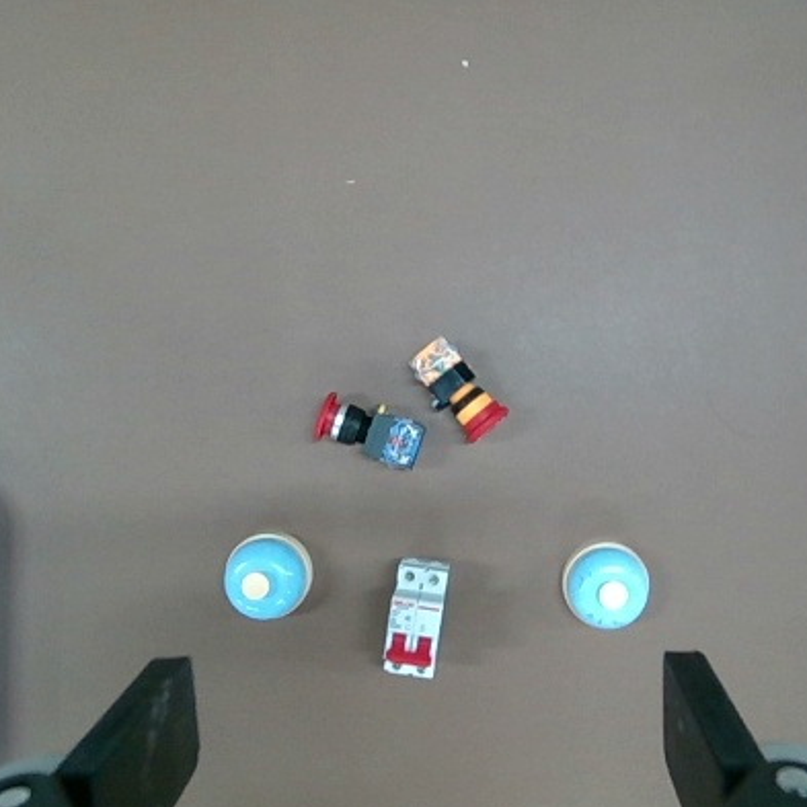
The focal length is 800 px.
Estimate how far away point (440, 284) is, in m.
0.612
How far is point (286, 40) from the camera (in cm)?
61.7
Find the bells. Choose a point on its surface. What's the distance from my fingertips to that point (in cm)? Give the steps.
Where the fingertips would meet: at (428, 668), depth ≈ 16.4 cm
Bells: at (270, 575), depth ≈ 56.4 cm
Forward = object depth - fingertip depth = 56.4 - 16.4 = 40.0 cm
Right of the fingertips ≈ -13.9 cm
Down from the fingertips ≈ 8.0 cm
Straight-line distance = sqrt(forward^2 + right^2 + down^2) = sqrt(40.0^2 + (-13.9)^2 + 8.0^2) = 43.1 cm
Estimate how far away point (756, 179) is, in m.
0.614
